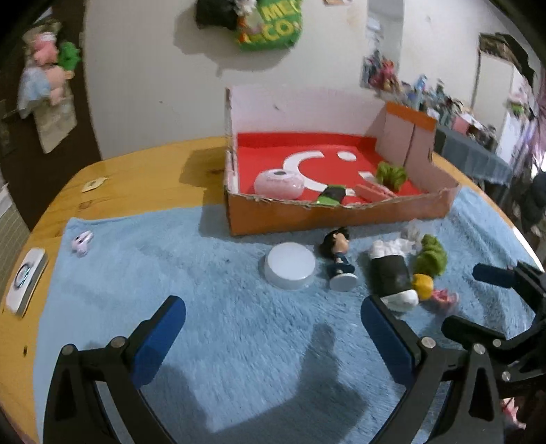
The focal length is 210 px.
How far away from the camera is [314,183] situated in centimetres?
25.4

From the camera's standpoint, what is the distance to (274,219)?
0.17 m

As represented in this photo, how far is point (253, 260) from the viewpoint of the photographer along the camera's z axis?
166mm

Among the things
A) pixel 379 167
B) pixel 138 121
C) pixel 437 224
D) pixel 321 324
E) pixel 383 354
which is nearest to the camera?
pixel 383 354

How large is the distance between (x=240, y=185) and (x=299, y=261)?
133mm

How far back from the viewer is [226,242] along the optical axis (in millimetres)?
180

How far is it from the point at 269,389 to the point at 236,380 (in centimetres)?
2.0

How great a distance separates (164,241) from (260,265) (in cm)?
9.2

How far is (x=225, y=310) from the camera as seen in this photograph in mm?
133

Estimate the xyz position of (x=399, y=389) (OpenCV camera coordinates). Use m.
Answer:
(0.082, 0.105, 0.086)

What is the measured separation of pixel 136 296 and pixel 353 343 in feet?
0.53

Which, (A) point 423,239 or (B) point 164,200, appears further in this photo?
(B) point 164,200

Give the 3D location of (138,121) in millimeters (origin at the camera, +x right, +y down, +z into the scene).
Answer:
(-826, -640, 1022)

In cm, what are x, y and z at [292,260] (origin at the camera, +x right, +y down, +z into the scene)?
(1.4, 2.8, 15.5)

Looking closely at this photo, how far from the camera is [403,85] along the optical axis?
0.99 m

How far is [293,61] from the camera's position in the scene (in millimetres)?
965

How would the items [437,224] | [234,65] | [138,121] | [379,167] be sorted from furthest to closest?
[138,121], [234,65], [379,167], [437,224]

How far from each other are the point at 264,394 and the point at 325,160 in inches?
12.08

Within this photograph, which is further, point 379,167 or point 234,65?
point 234,65

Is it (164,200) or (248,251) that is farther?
(164,200)

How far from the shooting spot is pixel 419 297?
13.0 centimetres

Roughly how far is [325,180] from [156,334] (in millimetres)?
246

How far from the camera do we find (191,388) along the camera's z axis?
90mm
